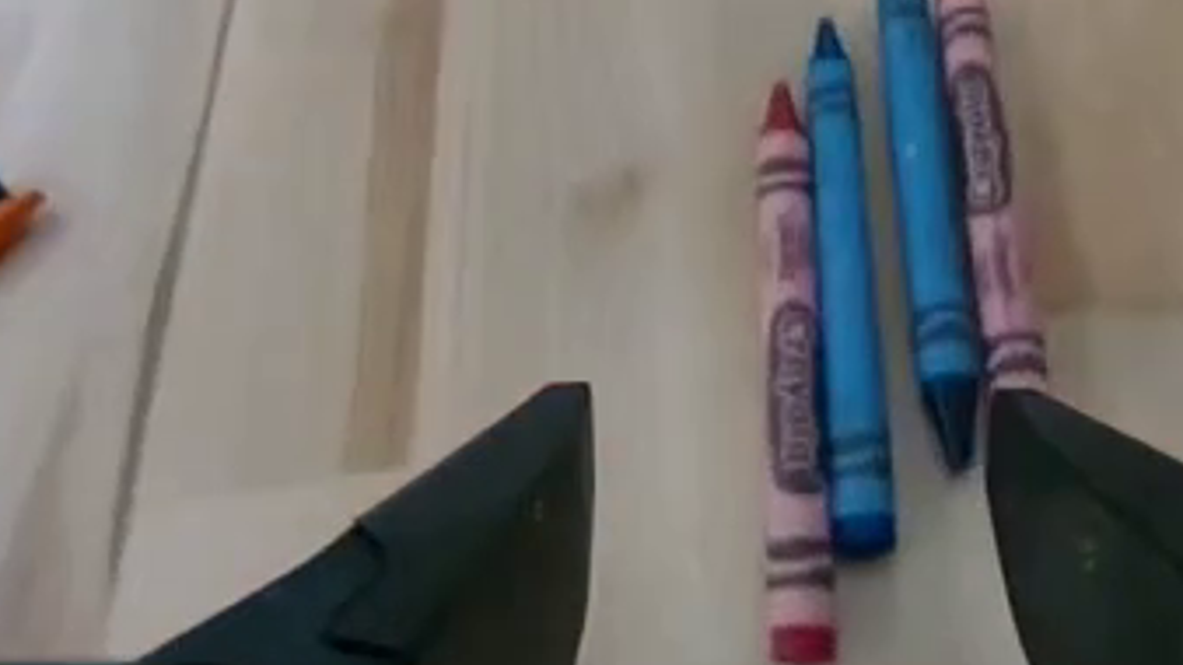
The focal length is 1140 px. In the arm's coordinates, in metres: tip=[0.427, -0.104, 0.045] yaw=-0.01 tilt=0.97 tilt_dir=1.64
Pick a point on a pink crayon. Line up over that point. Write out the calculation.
Pink crayon: at (803, 572)
Spot straight below the gripper: (812, 578)
Gap right in the picture ≈ -0.001 m
Gap up in the picture ≈ 0.001 m
Picture right, in the arm's axes = (cos(yaw), sin(yaw)) = (cos(-0.01), sin(-0.01)) = (1.000, -0.010)
Picture up, in the arm's axes = (-sin(yaw), cos(yaw)) = (0.010, 1.000)
Move = gap right × picture right + gap up × picture up = -0.001 × (1.000, -0.010) + 0.001 × (0.010, 1.000) = (-0.001, 0.001) m
Goal = tip + move = (0.427, -0.104) + (-0.001, 0.001) = (0.426, -0.103) m
Length of the move = √((-0.001)² + 0.001²) = 0.001 m
Already lined up (within 0.02 m)? 0.001 < 0.02, so yes
